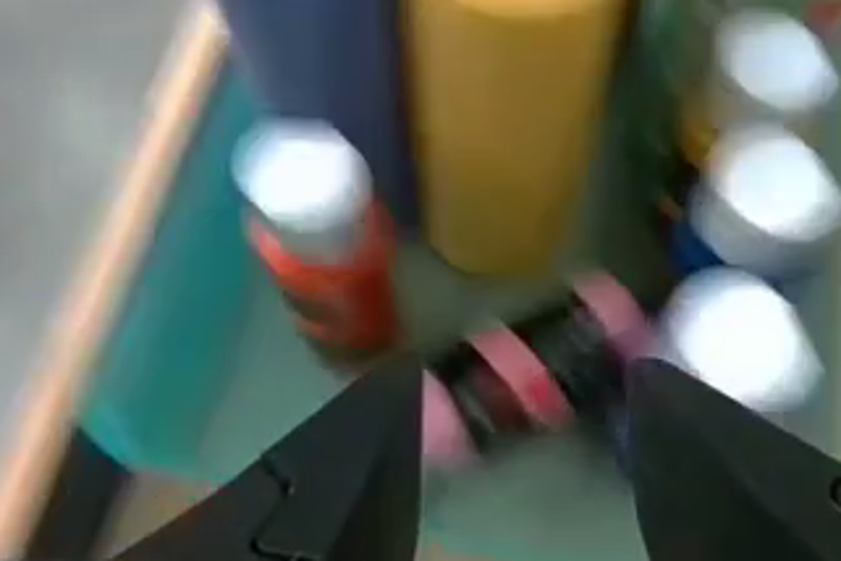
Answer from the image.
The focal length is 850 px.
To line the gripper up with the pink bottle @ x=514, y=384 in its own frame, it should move 0.7 centimeters to the right and 5.9 centimeters down.
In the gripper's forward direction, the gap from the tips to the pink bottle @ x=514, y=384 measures 11.8 centimeters.
